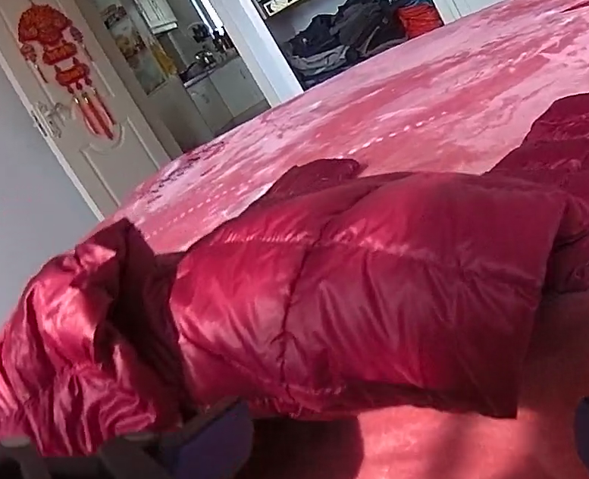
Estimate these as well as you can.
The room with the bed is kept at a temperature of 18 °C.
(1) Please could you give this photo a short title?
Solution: Shiny red garment on a bed
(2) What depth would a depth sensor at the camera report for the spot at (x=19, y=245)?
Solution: The camera is separated from the spot at (x=19, y=245) by 2215 mm.
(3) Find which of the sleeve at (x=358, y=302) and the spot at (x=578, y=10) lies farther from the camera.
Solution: Ranking the sleeve at (x=358, y=302) and the spot at (x=578, y=10) by depth, the farther comes out as the spot at (x=578, y=10).
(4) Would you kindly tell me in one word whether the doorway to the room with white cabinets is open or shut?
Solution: Open
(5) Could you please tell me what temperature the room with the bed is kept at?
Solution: The room with the bed is kept at 18 °C.
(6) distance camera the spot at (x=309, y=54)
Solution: Along the camera's viewing axis, the spot at (x=309, y=54) is 2461 mm out.
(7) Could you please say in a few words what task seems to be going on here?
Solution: Folding a jacket
